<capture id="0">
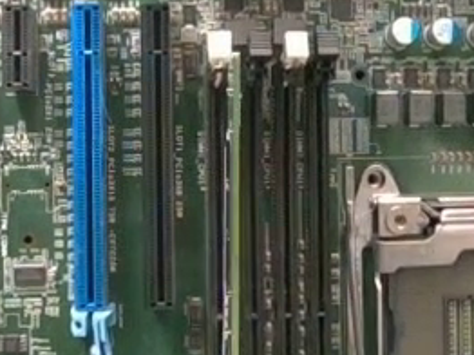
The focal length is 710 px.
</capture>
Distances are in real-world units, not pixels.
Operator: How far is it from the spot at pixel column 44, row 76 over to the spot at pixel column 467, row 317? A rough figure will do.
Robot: about 15 centimeters
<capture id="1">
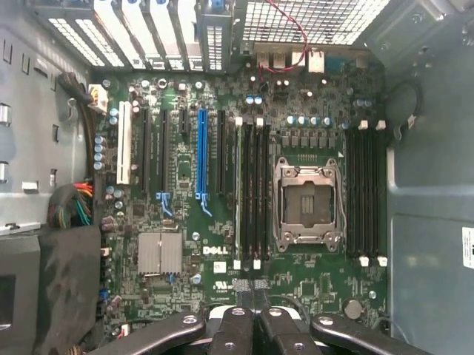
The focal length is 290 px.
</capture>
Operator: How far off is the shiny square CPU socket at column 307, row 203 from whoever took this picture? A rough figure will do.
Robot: about 32 centimeters
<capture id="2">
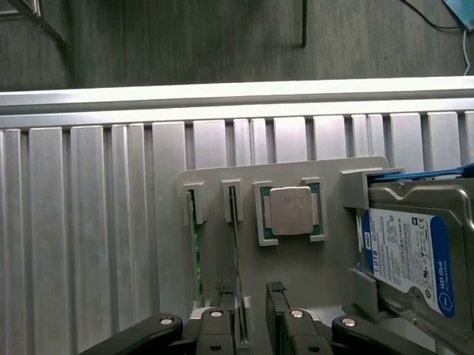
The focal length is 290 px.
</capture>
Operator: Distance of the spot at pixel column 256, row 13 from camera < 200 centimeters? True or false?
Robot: true
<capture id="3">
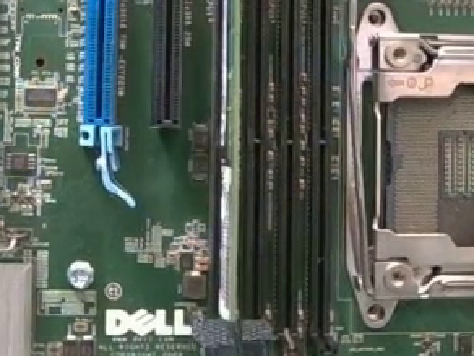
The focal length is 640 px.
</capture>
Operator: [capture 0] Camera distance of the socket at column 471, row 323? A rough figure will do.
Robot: about 23 centimeters
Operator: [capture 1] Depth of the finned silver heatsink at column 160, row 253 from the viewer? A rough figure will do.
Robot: about 30 centimeters
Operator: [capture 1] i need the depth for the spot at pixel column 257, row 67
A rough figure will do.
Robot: about 32 centimeters
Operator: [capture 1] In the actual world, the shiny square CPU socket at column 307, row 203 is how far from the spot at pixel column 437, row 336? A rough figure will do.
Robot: about 16 centimeters
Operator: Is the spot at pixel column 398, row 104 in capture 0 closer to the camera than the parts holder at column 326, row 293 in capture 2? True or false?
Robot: true
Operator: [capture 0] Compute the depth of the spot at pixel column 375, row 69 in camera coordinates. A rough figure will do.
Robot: about 22 centimeters
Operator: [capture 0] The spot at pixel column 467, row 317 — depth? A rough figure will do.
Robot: about 23 centimeters
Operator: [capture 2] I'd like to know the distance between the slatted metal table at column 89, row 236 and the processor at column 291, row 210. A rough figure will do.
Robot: about 19 centimeters
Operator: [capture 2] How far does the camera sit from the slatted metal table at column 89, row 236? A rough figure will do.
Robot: about 28 centimeters
